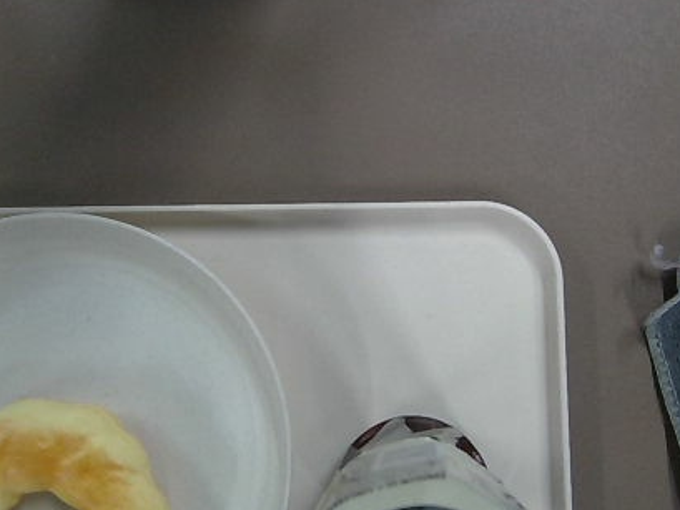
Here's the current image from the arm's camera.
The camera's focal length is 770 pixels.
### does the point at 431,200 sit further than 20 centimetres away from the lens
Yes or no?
yes

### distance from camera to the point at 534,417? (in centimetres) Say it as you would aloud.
thirty-three centimetres

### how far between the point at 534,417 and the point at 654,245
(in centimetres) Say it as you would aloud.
nine centimetres

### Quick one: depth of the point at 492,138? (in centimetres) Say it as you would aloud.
thirty-five centimetres

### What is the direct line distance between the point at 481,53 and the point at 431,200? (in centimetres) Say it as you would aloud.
seven centimetres

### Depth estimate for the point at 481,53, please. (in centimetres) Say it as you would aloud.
thirty-six centimetres

